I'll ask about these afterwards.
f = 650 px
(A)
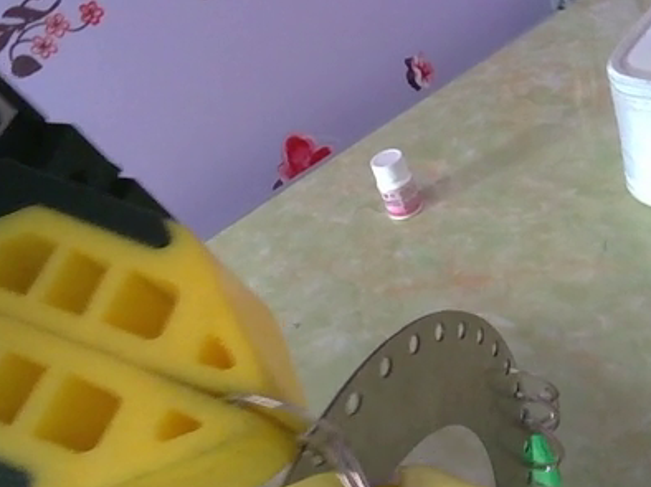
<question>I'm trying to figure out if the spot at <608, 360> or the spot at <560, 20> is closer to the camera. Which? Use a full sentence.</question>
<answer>Of the spot at <608, 360> and the spot at <560, 20>, nearest the camera position is the spot at <608, 360>.</answer>
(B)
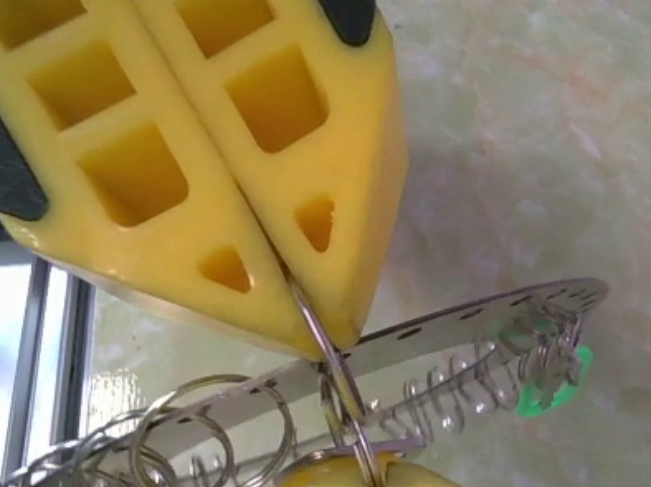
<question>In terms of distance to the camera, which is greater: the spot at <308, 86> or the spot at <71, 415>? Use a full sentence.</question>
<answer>Of the spot at <308, 86> and the spot at <71, 415>, the camera is farther from the spot at <71, 415>.</answer>
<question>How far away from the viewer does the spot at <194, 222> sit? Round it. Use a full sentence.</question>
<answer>The range from the camera to the spot at <194, 222> is 0.08 m.</answer>
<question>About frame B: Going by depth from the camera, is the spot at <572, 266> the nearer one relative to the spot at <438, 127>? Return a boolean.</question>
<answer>True</answer>
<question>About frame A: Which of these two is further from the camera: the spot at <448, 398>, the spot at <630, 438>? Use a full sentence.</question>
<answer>Measured from the camera, the farther of the spot at <448, 398> and the spot at <630, 438> is the spot at <630, 438>.</answer>
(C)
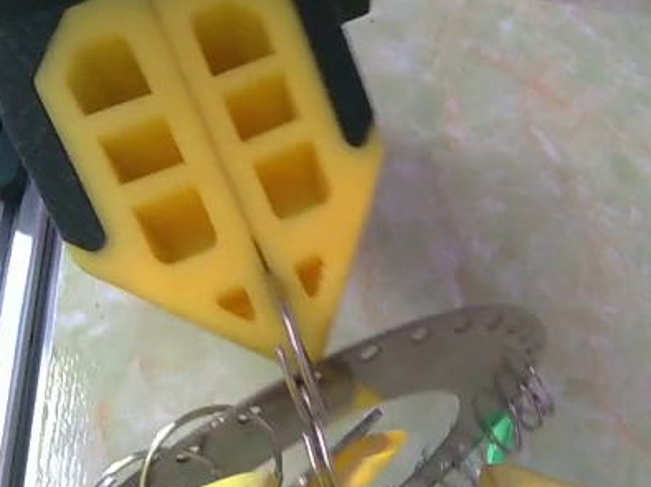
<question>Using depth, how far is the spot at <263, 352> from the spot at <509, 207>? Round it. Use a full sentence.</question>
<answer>From the spot at <263, 352> to the spot at <509, 207> it is 0.28 m.</answer>
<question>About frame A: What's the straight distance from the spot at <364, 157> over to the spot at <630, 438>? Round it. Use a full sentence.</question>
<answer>The spot at <364, 157> and the spot at <630, 438> are 0.39 m apart.</answer>
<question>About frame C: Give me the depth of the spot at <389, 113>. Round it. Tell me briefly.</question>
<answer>The depth of the spot at <389, 113> is 0.39 m.</answer>
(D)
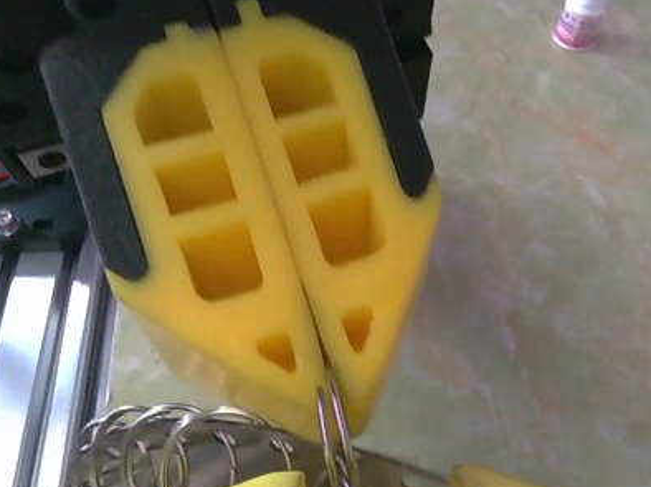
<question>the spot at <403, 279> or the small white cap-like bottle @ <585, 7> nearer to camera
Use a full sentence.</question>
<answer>Weighing the spot at <403, 279> against the small white cap-like bottle @ <585, 7> for camera distance, the nearer is the spot at <403, 279>.</answer>
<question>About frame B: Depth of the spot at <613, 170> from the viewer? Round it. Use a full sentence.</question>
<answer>Relative to the camera, the spot at <613, 170> sits at a depth of 0.35 m.</answer>
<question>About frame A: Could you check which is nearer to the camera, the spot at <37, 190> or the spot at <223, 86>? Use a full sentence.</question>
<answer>In the depth comparison of the spot at <37, 190> and the spot at <223, 86>, the closer one is the spot at <37, 190>.</answer>
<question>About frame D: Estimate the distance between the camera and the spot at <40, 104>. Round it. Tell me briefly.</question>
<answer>The spot at <40, 104> sits 0.13 m from the camera.</answer>
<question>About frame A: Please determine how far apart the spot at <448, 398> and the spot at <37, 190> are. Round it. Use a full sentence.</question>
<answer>Taking depth into account, the spot at <448, 398> and the spot at <37, 190> are 0.09 m apart.</answer>
